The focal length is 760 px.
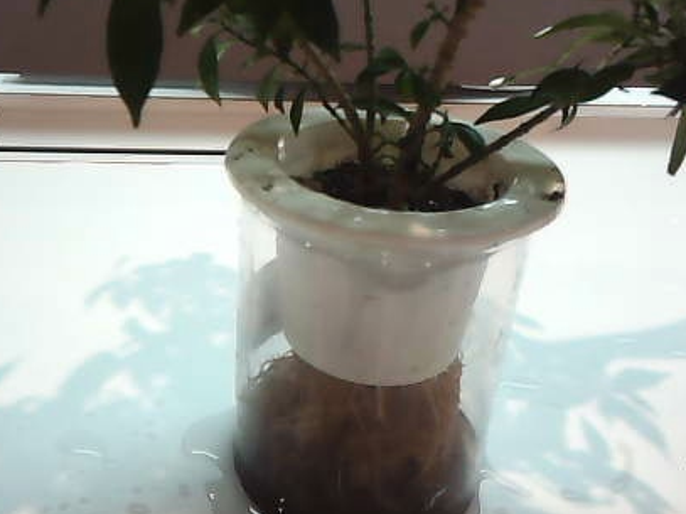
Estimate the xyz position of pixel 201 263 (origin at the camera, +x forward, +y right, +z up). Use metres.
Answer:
(0.454, -0.085, -0.004)

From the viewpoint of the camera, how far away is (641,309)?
45.4cm

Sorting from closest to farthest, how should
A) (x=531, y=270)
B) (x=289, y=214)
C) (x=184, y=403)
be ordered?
(x=289, y=214)
(x=184, y=403)
(x=531, y=270)

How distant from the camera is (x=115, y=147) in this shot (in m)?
0.598

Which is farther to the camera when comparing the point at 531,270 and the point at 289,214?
the point at 531,270

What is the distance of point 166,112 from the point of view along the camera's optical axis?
67.6 cm

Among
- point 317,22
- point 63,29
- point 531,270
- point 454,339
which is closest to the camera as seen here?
point 317,22

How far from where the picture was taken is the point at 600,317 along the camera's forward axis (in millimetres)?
442

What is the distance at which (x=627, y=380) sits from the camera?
1.289 feet

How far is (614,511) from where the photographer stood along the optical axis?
316mm

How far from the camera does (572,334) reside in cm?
42.4

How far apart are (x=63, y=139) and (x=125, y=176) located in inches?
3.58

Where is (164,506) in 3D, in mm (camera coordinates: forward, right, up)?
(293, -69, -97)

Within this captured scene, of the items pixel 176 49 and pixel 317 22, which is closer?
pixel 317 22

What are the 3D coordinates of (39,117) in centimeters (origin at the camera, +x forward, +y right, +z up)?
(64.1, -26.0, 12.0)

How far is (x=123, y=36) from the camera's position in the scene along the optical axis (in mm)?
139

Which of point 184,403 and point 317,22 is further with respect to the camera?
point 184,403

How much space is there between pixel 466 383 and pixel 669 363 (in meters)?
0.184

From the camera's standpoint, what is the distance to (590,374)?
15.53 inches

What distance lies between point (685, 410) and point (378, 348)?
0.664 feet

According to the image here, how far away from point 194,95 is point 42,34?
0.466ft

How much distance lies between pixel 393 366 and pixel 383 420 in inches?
0.92

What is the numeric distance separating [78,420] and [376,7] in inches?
19.05
